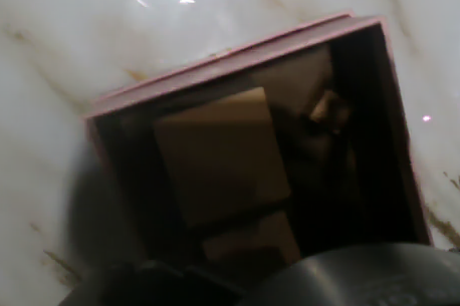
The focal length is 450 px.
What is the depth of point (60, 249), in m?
0.305
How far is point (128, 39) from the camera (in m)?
0.276
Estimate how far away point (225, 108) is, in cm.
22.2
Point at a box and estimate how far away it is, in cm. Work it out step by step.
Location: (251, 144)
Endpoints: (116, 187), (404, 124)
Span in pixels = sqrt((404 - 116)**2 + (187 - 124)**2) = 295 px
True span ~ 14.7 cm
Depth = focal length * true span / span in pixels = 450 * 14.7 / 295 = 22.4 cm
